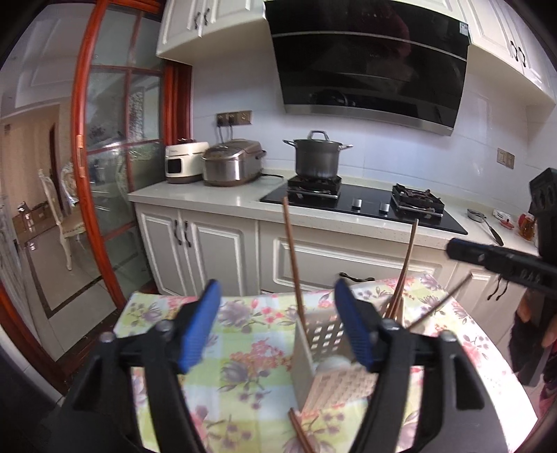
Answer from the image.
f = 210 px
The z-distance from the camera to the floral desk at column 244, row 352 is 321 mm.
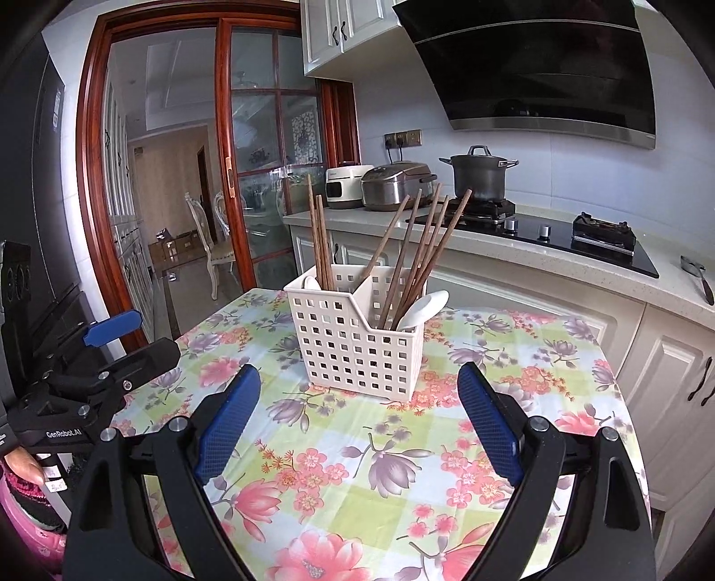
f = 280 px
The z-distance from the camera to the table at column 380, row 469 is 240 mm.
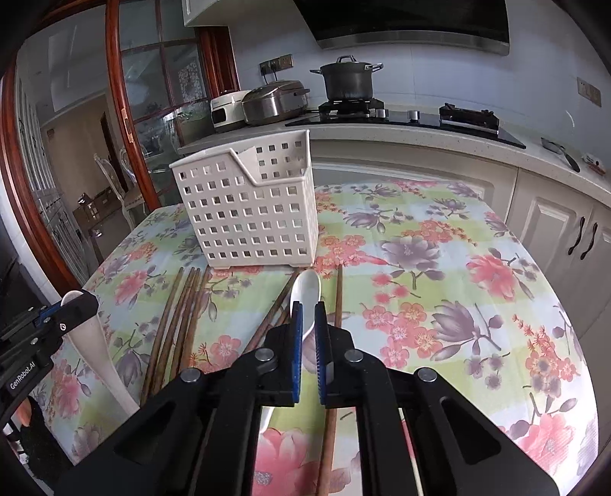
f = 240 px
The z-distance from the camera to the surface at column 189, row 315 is 244 mm.
